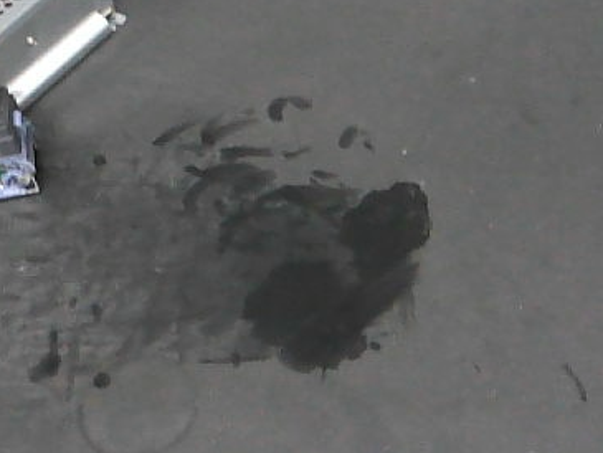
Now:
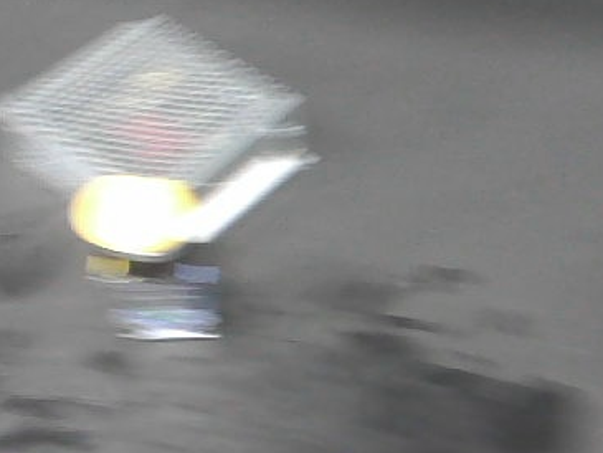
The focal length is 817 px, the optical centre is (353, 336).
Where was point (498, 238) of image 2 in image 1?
[321, 67]
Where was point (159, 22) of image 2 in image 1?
out of view
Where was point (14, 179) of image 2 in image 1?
out of view
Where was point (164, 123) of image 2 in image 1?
out of view
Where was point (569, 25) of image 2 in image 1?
out of view
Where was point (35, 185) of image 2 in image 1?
out of view
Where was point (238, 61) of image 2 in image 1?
out of view
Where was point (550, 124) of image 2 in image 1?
out of view
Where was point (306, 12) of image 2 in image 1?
out of view
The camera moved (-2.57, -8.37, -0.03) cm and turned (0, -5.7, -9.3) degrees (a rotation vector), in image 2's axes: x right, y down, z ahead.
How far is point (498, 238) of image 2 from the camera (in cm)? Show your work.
In image 1: (321, 67)
Lens distortion: small
With the camera's turn undone = (321, 67) rotated by (0, 5.7, 9.3) degrees = (446, 71)
Disparity in y = 71 − 238 = -167 px
Pixels from centre = 71 − 336 = -265 px
Depth = (focal length × move down − pixels from centre × move ahead) / disparity = (817 × (-8.37) − (-265) × (-0.03)) / (-167) = (-6838.29 − 7.95) / (-167) = -6846.24 / (-167) = 41.0 cm
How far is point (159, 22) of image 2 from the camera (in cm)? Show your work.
In image 1: out of view, so can't triangulate
Depth ≈ 50.7 cm
